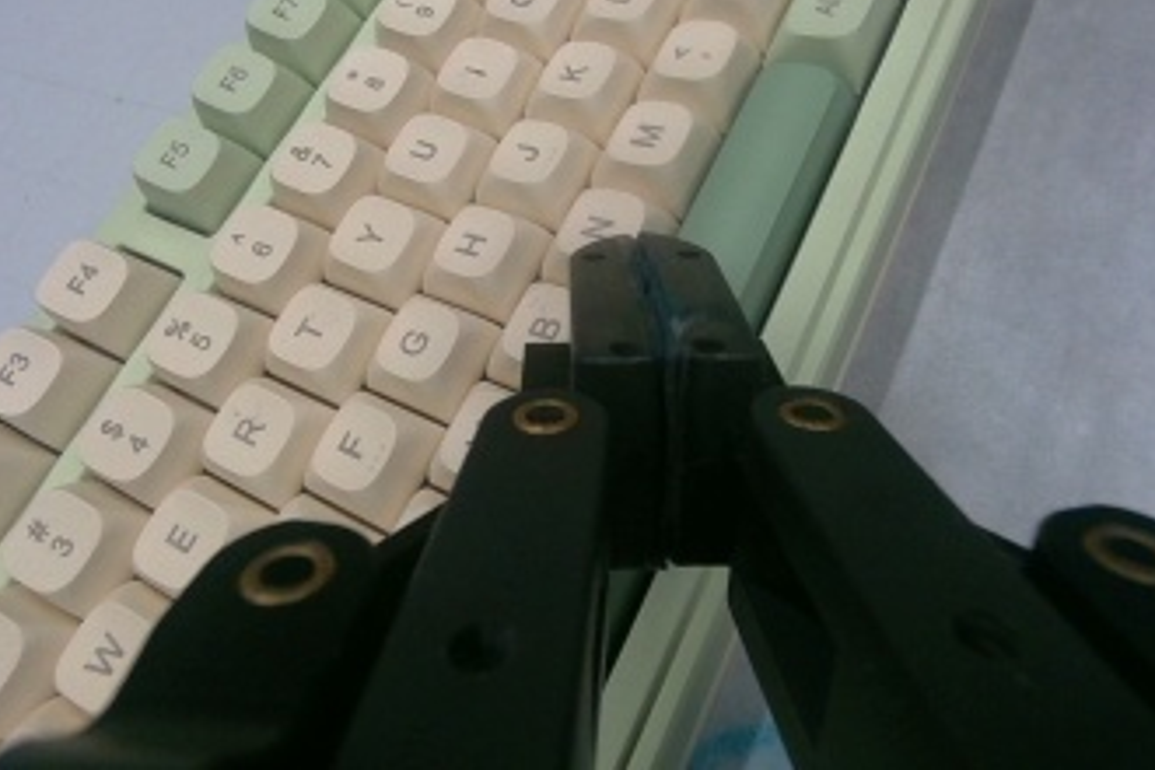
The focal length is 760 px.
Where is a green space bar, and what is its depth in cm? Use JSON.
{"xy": [761, 187], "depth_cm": 11.9}
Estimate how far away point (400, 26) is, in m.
0.15
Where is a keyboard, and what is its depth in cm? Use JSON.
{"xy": [488, 96], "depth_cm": 13.8}
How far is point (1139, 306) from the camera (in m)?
0.12
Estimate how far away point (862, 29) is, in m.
0.13
